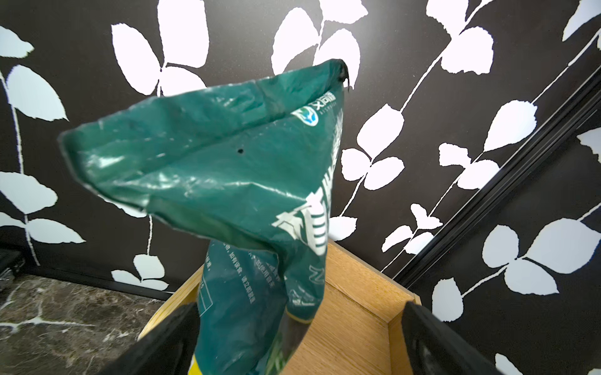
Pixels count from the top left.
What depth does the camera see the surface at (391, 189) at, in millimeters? 468 millimeters
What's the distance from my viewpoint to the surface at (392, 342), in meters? 0.366 meters
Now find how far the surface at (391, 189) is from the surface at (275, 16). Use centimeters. 37.1 centimeters
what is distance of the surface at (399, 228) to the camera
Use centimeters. 52.8 centimeters
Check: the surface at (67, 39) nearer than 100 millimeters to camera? No
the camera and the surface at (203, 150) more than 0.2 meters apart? No
